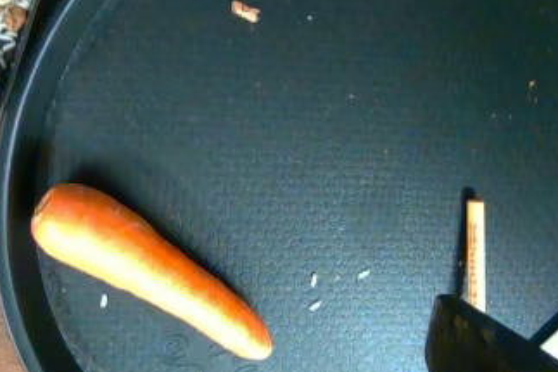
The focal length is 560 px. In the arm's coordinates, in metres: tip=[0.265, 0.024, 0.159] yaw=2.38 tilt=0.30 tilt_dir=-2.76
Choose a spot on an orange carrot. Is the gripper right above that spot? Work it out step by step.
Orange carrot: at (90, 232)
Going straight down, the gripper lands at: (161, 137)
Error right in the picture ≈ -0.031 m
Error up in the picture ≈ -0.036 m
Picture right, in the arm's axes = (cos(yaw), sin(yaw)) = (cos(2.38), sin(2.38)) = (-0.724, 0.690)
Picture up, in the arm's axes = (-sin(yaw), cos(yaw)) = (-0.690, -0.724)
Move = error right × picture right + error up × picture up = -0.031 × (-0.724, 0.690) + (-0.036) × (-0.690, -0.724) = (0.047, 0.005) m
Goal = tip + move = (0.265, 0.024) + (0.047, 0.005) = (0.312, 0.029) m
Distance to move = √(0.047² + 0.005²) = 0.047 m
Lined up (within 0.02 m)? 0.047 ≥ 0.02, so no
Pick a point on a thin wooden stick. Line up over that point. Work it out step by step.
Thin wooden stick: at (477, 230)
Going straight down, the gripper lands at: (161, 137)
Error right in the picture ≈ 0.164 m
Error up in the picture ≈ -0.051 m
Picture right, in the arm's axes = (cos(yaw), sin(yaw)) = (cos(2.38), sin(2.38)) = (-0.724, 0.690)
Picture up, in the arm's axes = (-sin(yaw), cos(yaw)) = (-0.690, -0.724)
Move = error right × picture right + error up × picture up = 0.164 × (-0.724, 0.690) + (-0.051) × (-0.690, -0.724) = (-0.084, 0.150) m
Goal = tip + move = (0.265, 0.024) + (-0.084, 0.150) = (0.181, 0.174) m
Distance to move = √((-0.084)² + 0.150²) = 0.172 m
Lined up before the move (within 0.02 m)? 0.172 ≥ 0.02, so no
